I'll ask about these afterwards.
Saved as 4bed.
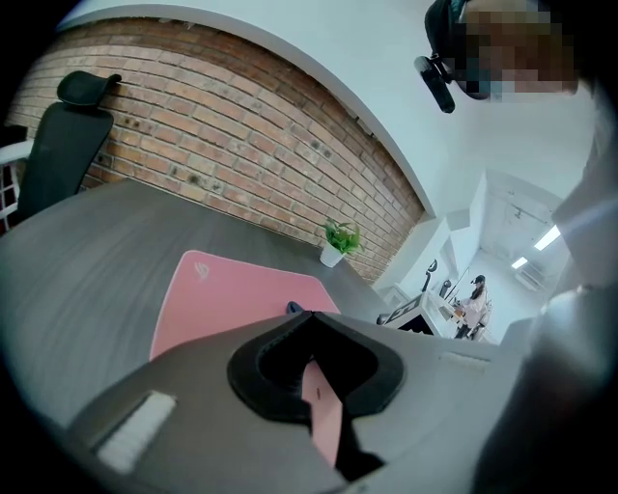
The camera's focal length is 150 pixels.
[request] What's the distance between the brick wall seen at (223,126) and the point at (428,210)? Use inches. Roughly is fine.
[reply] 57 in.
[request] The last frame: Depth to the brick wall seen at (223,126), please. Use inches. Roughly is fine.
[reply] 16 in.
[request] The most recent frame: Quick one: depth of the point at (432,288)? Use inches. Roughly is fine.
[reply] 103 in.
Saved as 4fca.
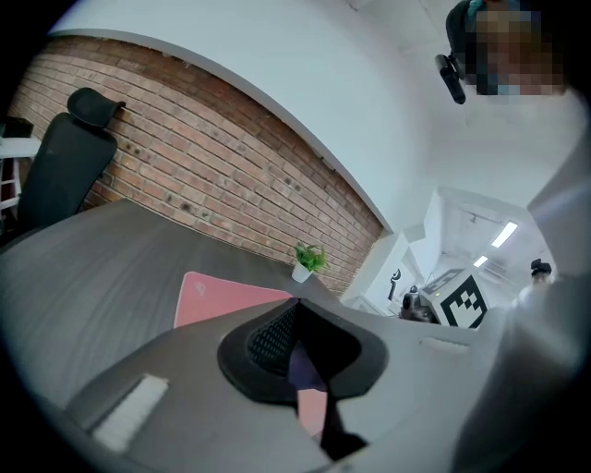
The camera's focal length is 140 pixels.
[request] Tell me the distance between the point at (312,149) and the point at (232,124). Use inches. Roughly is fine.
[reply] 18 in.
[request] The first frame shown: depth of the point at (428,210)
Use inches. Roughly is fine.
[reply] 39 in.
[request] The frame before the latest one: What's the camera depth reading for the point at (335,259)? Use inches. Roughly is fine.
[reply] 25 in.
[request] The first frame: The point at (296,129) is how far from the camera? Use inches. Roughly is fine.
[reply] 20 in.
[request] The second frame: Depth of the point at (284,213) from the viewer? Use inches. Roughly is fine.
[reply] 31 in.
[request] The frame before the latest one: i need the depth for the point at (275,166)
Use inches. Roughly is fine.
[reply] 22 in.
